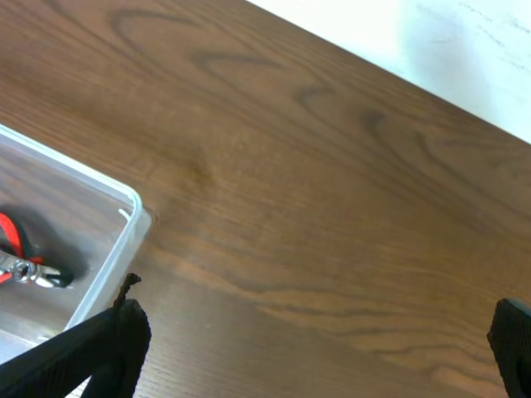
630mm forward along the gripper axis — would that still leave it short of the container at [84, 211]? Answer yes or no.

No.

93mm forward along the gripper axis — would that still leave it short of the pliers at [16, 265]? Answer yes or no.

Yes.

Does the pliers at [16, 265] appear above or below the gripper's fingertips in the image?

In the image, the pliers at [16, 265] is above the gripper's fingertips.

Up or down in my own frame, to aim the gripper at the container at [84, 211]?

It's down.

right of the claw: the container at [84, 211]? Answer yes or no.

No.

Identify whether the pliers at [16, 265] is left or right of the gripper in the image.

It's left for the pliers at [16, 265].

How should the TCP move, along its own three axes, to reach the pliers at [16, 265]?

Move the gripper 288mm left, 129mm down and 207mm forward.

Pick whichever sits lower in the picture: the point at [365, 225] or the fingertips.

The fingertips are lower in the picture.

